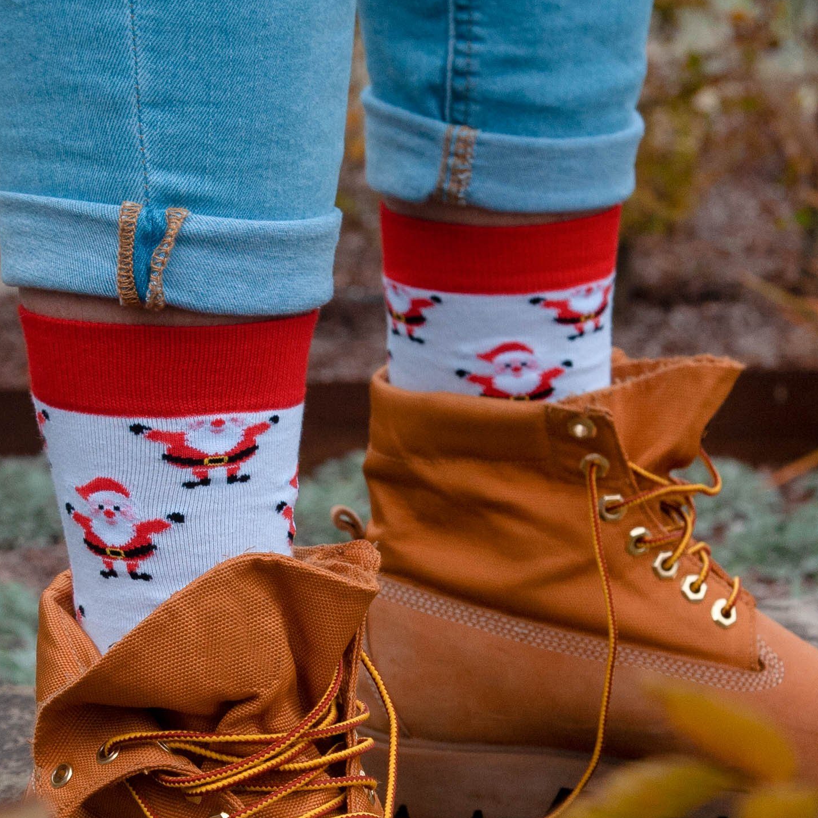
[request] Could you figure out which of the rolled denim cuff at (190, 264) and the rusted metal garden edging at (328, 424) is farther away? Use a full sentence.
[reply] Of the pair the rolled denim cuff at (190, 264) and the rusted metal garden edging at (328, 424), the one farther out is the rusted metal garden edging.
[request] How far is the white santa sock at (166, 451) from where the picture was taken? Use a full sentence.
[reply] The depth of the white santa sock at (166, 451) is 87.3 centimetres.
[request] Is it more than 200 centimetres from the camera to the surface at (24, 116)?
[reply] no
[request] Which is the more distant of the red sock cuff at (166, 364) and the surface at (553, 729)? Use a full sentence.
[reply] Of the red sock cuff at (166, 364) and the surface at (553, 729), the one with the larger depth is the surface at (553, 729).
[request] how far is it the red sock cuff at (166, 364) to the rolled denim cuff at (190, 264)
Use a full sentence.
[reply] The estimated distance from the rolled denim cuff at (190, 264) to the red sock cuff at (166, 364) is 4.0 centimetres.
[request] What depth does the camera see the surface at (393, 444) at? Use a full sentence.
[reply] The estimated depth of the surface at (393, 444) from the camera is 108.6 centimetres.
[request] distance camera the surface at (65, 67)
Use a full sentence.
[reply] Along the camera's viewing axis, the surface at (65, 67) is 82.3 centimetres out.
